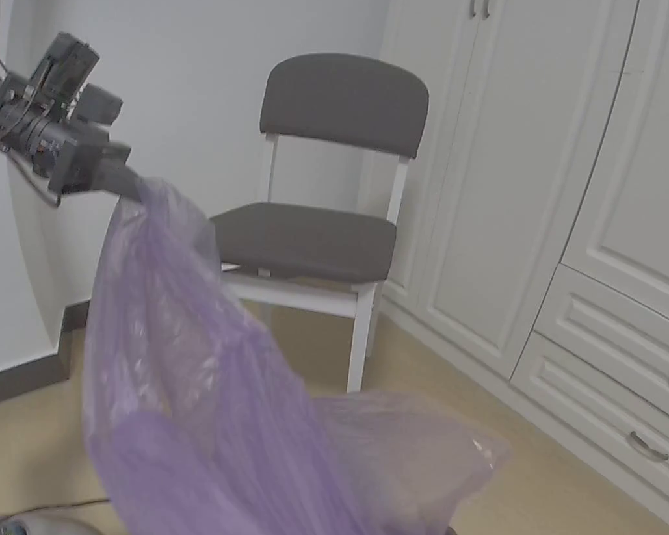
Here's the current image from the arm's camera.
Comparing the surface at column 424, row 294 and the surface at column 498, row 234, the more distant object is the surface at column 424, row 294.
Comparing the surface at column 231, row 76 and the surface at column 288, row 218, the more distant object is the surface at column 231, row 76.
From where the picture was taken, the surface at column 398, row 82 is about 74.5 cm away.
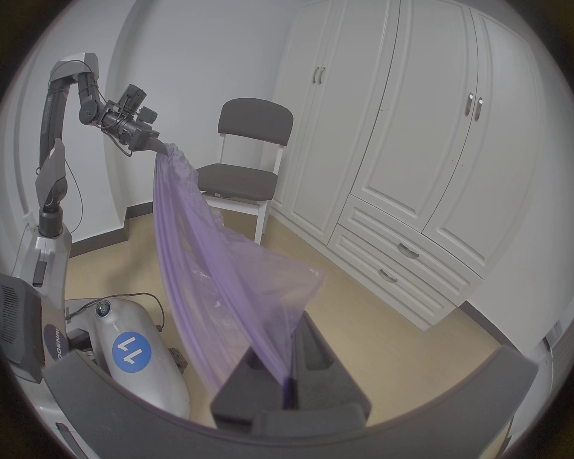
Comparing the surface at column 384, row 303 and the surface at column 364, row 334, the more distant object is the surface at column 384, row 303.
From where the picture was taken, the surface at column 352, row 256 is about 85.6 cm away.
